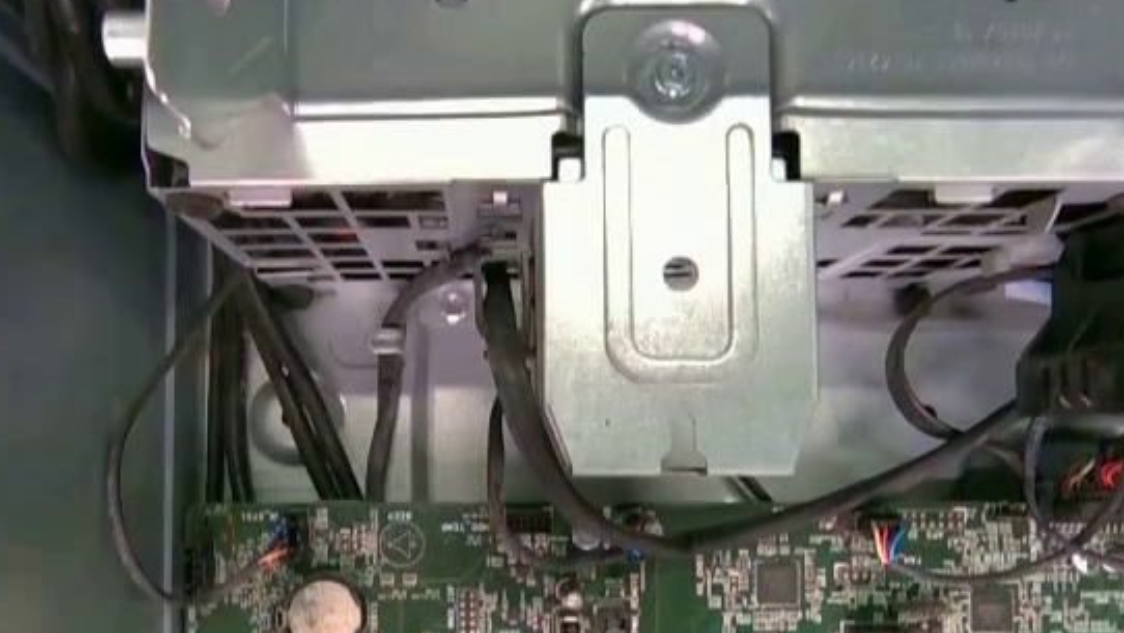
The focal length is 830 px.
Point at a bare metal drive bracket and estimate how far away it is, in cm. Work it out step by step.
Pixel: (677, 343)
Edges: (544, 232), (811, 232)
Span in pixels = 811 - 544 = 267 px
Physical span ≈ 4.8 cm
Depth = focal length * physical span / span in pixels = 830 * 4.8 / 267 = 14.9 cm
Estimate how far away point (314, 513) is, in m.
0.227
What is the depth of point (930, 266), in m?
0.215
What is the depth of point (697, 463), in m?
0.145
